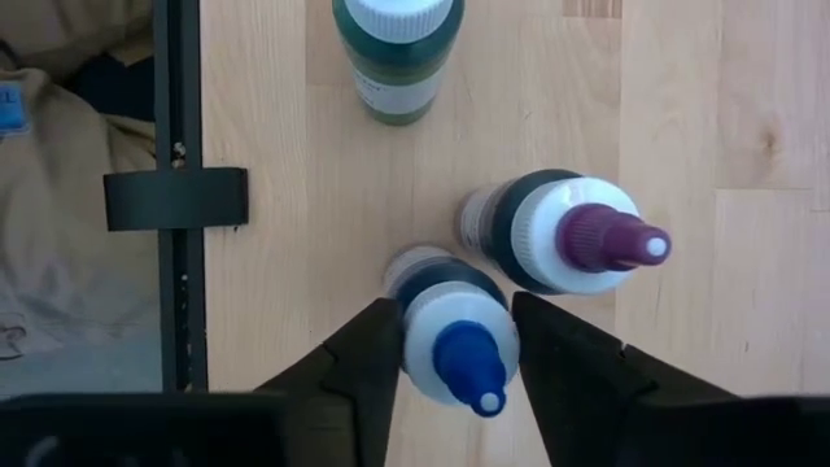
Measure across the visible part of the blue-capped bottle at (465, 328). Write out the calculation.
Physical size ≈ 2.4 cm
Edge pixels: (404, 343), (510, 318)
Apparent size = √((510 - 404)² + (343 - 318)²) = 109 px
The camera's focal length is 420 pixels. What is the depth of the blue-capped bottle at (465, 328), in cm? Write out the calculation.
Distance from the camera = focal length × physical size / apparent size = 420 × 2.4 / 109 = 9.2 cm
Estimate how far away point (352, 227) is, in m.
0.180
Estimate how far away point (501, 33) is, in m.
0.179
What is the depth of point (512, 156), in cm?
18.2
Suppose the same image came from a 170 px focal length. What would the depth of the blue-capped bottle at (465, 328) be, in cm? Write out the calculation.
Distance from the camera = focal length × physical size / apparent size = 170 × 2.4 / 109 = 3.7 cm
